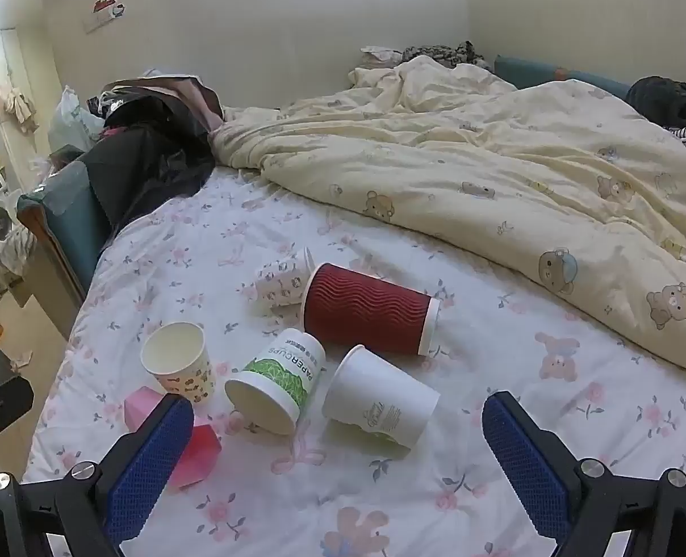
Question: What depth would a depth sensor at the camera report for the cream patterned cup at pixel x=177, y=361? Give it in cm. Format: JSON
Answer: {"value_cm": 30.7}

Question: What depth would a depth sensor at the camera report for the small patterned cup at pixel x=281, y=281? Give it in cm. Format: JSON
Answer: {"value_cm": 40.2}

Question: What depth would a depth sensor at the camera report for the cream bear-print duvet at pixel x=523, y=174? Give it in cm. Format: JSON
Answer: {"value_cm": 50.0}

